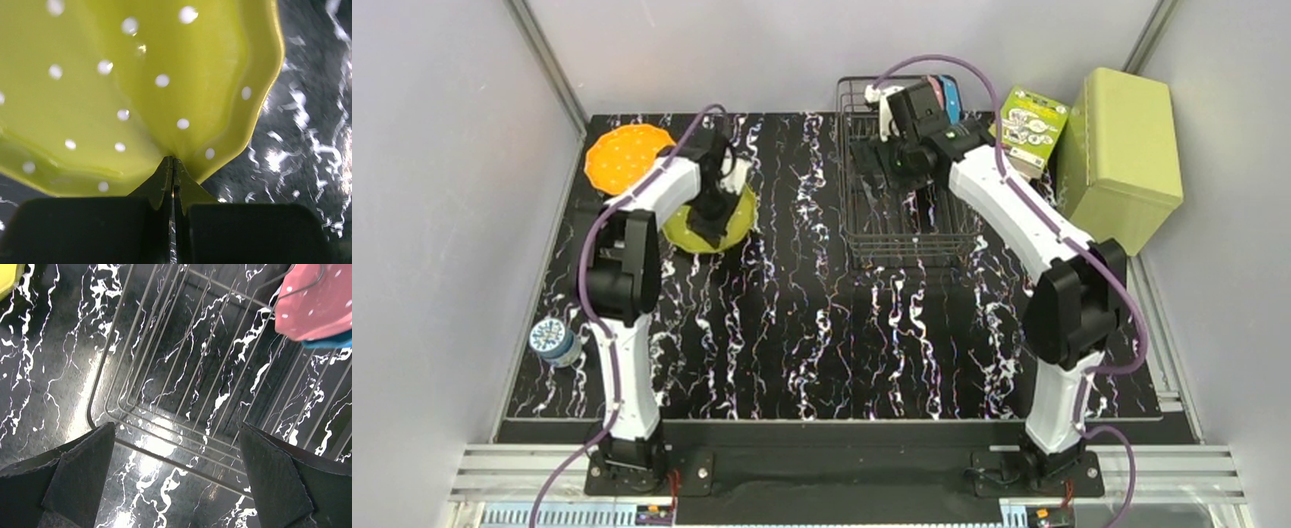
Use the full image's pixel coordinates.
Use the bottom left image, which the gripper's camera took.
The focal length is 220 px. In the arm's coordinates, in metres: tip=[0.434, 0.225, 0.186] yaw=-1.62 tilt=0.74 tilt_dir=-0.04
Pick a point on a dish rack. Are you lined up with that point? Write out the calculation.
Dish rack: at (165, 374)
Where the gripper would land if lowered vertically: (178, 396)
Gap right in the picture: about -0.019 m
Gap up in the picture: about 0.031 m
Picture right, in the arm's axes = (cos(yaw), sin(yaw)) = (cos(-1.62), sin(-1.62)) = (-0.049, -0.999)
Picture up, in the arm's axes = (-sin(yaw), cos(yaw)) = (0.999, -0.049)
Move = gap right * picture right + gap up * picture up = -0.019 * (-0.049, -0.999) + 0.031 * (0.999, -0.049) = (0.032, 0.017) m
Goal = tip + move = (0.434, 0.225) + (0.032, 0.017) = (0.466, 0.242) m
Length of the move = sqrt(0.032^2 + 0.017^2) = 0.036 m
Lined up (within 0.02 m)? 0.036 >= 0.02, so no
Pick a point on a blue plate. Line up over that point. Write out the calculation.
Blue plate: at (330, 343)
Where the gripper would land if lowered vertically: (178, 396)
Gap right in the picture: about 0.141 m
Gap up in the picture: about 0.062 m
Picture right, in the arm's axes = (cos(yaw), sin(yaw)) = (cos(-1.62), sin(-1.62)) = (-0.049, -0.999)
Picture up, in the arm's axes = (-sin(yaw), cos(yaw)) = (0.999, -0.049)
Move = gap right * picture right + gap up * picture up = 0.141 * (-0.049, -0.999) + 0.062 * (0.999, -0.049) = (0.055, -0.144) m
Goal = tip + move = (0.434, 0.225) + (0.055, -0.144) = (0.489, 0.081) m
Length of the move = sqrt(0.055^2 + (-0.144)^2) = 0.154 m
Lined up before moving (within 0.02 m)? 0.154 >= 0.02, so no
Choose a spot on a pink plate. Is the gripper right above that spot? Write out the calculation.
Pink plate: at (319, 302)
Where the gripper would land if lowered vertically: (178, 396)
Gap right in the picture: about 0.145 m
Gap up in the picture: about 0.104 m
Picture right, in the arm's axes = (cos(yaw), sin(yaw)) = (cos(-1.62), sin(-1.62)) = (-0.049, -0.999)
Picture up, in the arm's axes = (-sin(yaw), cos(yaw)) = (0.999, -0.049)
Move = gap right * picture right + gap up * picture up = 0.145 * (-0.049, -0.999) + 0.104 * (0.999, -0.049) = (0.097, -0.150) m
Goal = tip + move = (0.434, 0.225) + (0.097, -0.150) = (0.531, 0.075) m
Length of the move = sqrt(0.097^2 + (-0.150)^2) = 0.179 m
Lined up (within 0.02 m)? 0.179 >= 0.02, so no
